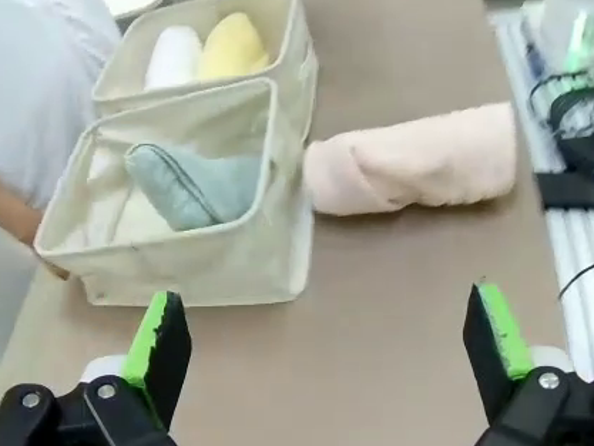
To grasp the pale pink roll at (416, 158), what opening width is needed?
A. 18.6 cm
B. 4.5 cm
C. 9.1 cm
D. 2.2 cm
C.
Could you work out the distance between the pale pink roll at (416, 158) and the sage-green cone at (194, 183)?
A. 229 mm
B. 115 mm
A.
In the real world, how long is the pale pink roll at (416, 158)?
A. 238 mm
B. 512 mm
A.
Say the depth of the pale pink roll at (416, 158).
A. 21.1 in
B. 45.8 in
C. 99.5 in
A.
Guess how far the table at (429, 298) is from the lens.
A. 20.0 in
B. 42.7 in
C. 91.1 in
A.
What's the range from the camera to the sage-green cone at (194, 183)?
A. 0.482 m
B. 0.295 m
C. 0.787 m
A.
